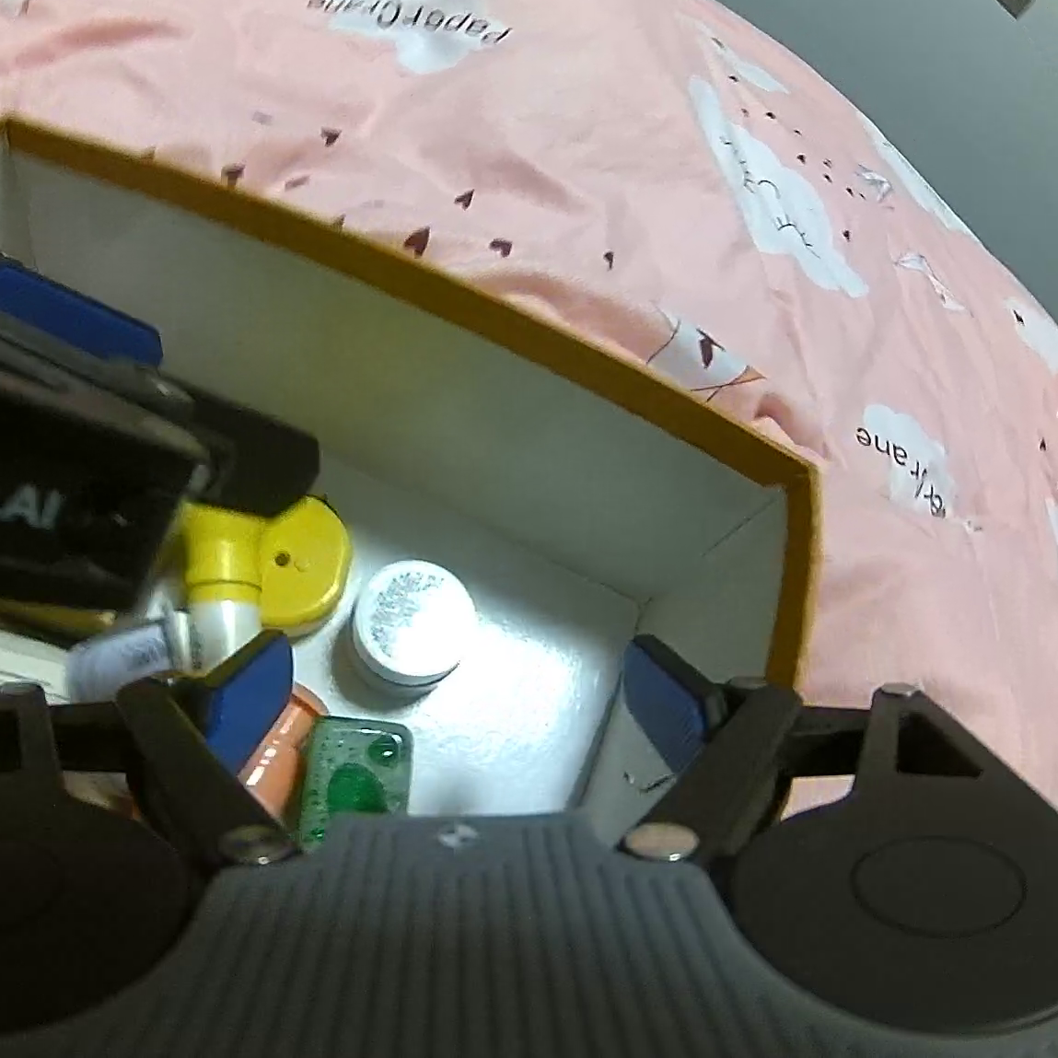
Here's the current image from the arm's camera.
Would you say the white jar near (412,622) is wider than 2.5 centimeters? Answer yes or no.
Yes

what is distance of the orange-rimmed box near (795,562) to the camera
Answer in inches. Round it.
7 inches

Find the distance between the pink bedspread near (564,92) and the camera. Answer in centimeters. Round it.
41 centimeters

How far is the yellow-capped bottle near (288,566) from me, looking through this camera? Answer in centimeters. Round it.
22 centimeters

